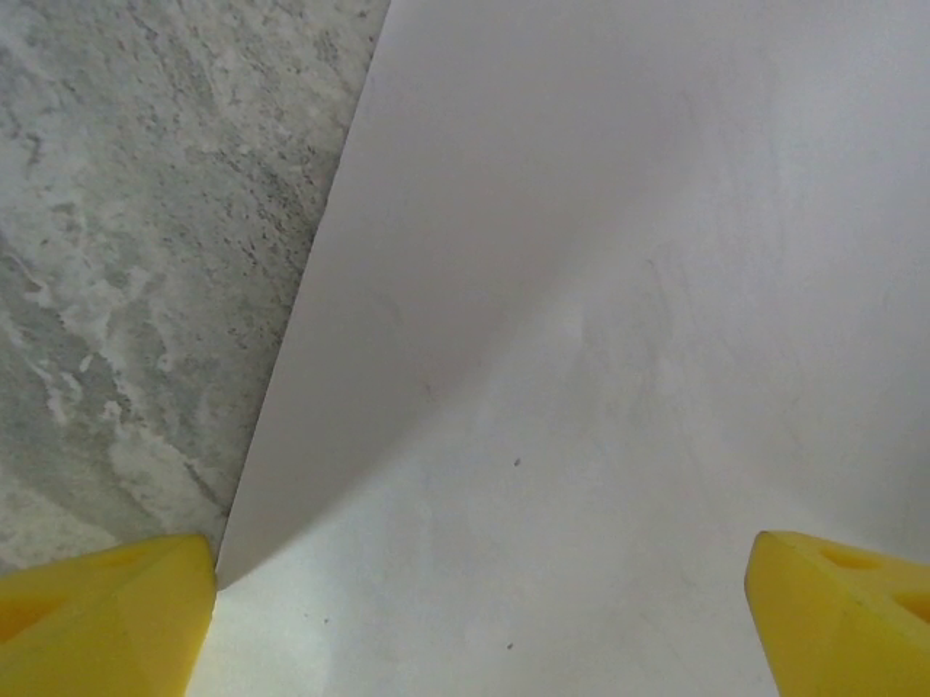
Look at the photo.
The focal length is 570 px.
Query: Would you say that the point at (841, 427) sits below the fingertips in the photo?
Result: No.
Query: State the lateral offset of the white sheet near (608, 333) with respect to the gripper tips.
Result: 2.4 centimeters right, roughly.
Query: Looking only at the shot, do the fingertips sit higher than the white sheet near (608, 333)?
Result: No.
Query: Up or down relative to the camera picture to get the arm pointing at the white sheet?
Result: Shift up, then it points at the white sheet.
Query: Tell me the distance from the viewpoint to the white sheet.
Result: Roughly 10.9 centimeters.
